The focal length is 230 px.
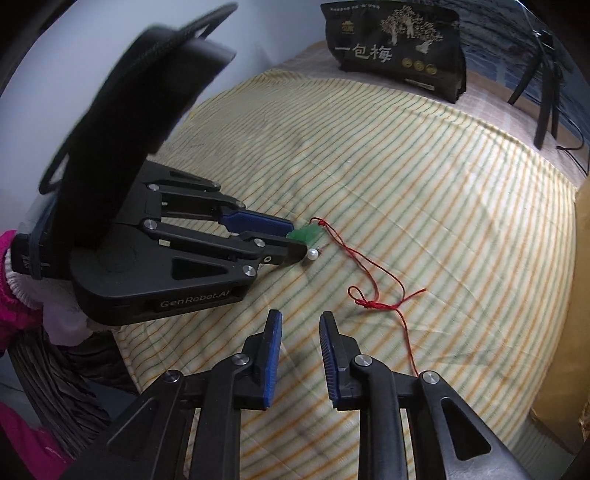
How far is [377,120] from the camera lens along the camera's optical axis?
0.687 ft

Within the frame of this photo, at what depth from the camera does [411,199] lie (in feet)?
0.519

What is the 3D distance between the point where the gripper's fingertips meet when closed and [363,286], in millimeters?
48

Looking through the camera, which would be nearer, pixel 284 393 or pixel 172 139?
pixel 284 393

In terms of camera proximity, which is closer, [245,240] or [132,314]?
[132,314]

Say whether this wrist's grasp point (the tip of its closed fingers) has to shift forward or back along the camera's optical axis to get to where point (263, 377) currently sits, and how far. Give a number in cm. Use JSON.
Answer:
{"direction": "back", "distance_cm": 6.0}

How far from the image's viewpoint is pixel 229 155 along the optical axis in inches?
9.74

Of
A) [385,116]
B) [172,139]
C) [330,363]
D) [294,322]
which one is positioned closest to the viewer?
[330,363]

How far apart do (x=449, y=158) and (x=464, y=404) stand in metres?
0.204

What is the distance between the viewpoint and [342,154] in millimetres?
198

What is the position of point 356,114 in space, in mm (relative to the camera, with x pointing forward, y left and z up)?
(223, -70, 167)

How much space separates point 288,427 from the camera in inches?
4.54

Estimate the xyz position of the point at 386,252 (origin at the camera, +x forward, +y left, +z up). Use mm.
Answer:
(147, -61, 3)

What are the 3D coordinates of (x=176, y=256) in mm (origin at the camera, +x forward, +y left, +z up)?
(87, 51, 0)

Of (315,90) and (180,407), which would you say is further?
(315,90)

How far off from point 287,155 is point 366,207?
0.103 m

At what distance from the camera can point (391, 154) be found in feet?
0.602

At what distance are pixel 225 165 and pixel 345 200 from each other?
15.0 centimetres

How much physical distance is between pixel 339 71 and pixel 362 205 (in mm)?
319

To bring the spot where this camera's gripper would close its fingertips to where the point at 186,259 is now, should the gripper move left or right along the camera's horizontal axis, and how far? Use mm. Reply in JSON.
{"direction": "left", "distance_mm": 48}

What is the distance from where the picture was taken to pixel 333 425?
0.109m

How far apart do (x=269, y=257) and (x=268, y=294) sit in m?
0.037

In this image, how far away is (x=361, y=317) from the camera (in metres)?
0.135

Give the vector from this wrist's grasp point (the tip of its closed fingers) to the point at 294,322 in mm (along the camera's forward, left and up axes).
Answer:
(17, 3, -7)

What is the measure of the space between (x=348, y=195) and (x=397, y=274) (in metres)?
0.076

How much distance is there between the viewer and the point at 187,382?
0.212 feet

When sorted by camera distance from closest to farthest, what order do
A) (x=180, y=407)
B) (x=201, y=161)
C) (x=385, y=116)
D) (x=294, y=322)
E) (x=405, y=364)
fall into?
1. (x=180, y=407)
2. (x=405, y=364)
3. (x=294, y=322)
4. (x=385, y=116)
5. (x=201, y=161)
